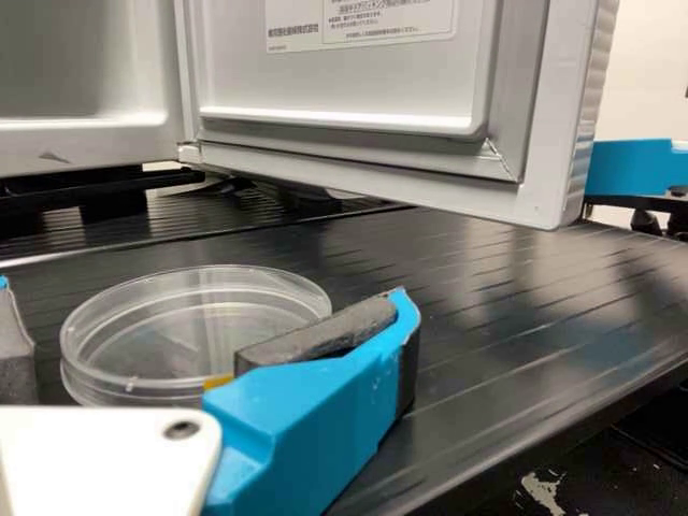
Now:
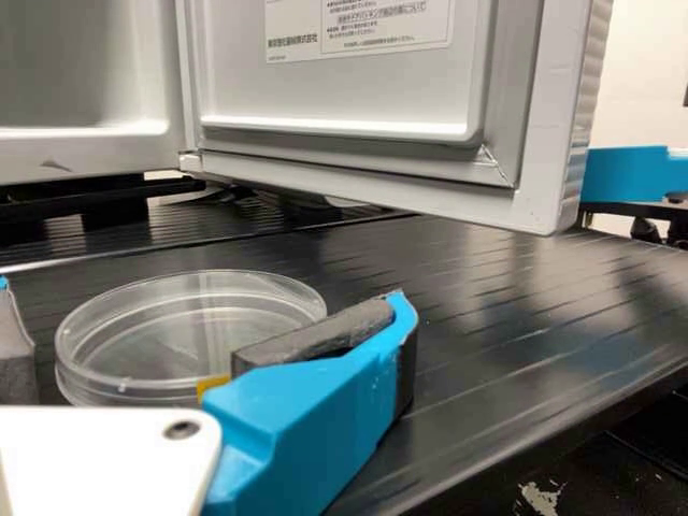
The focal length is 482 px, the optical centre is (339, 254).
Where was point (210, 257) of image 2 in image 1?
[210, 251]
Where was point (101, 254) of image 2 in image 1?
[101, 247]
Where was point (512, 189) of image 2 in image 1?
[516, 183]
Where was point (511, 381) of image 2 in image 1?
[514, 377]
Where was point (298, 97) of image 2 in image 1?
[298, 88]
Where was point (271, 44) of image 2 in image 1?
[271, 34]
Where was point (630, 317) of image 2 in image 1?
[633, 311]
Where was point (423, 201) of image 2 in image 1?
[425, 195]
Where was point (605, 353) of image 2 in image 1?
[608, 348]
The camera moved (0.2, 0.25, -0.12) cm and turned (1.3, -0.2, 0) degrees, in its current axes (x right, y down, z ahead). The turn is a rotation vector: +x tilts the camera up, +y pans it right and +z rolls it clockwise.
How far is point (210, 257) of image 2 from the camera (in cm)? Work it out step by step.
Same point in image 1: (210, 251)
Lens distortion: small
With the camera's turn undone = (210, 251) rotated by (-1.3, 0.2, 0) degrees = (212, 262)
Parallax in y = 262 − 257 = 5 px, too small to triangulate
Depth ≈ 31.3 cm
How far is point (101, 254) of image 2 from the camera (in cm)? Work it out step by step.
Same point in image 1: (101, 247)
Lens distortion: small
With the camera's turn undone = (101, 247) rotated by (-1.3, 0.2, 0) degrees = (103, 258)
Parallax in y = 258 − 254 = 4 px, too small to triangulate
Depth ≈ 32.1 cm
